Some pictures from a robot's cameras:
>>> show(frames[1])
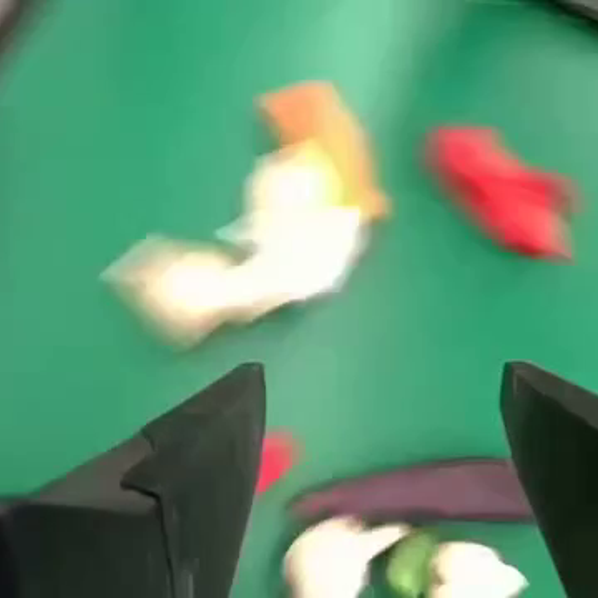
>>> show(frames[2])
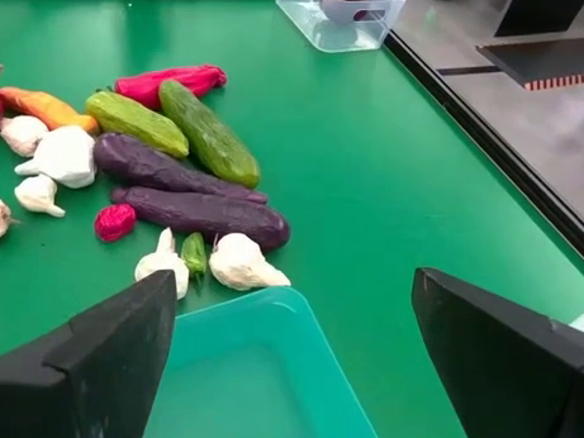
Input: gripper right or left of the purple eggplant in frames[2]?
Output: right
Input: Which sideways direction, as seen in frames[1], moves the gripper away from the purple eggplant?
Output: left
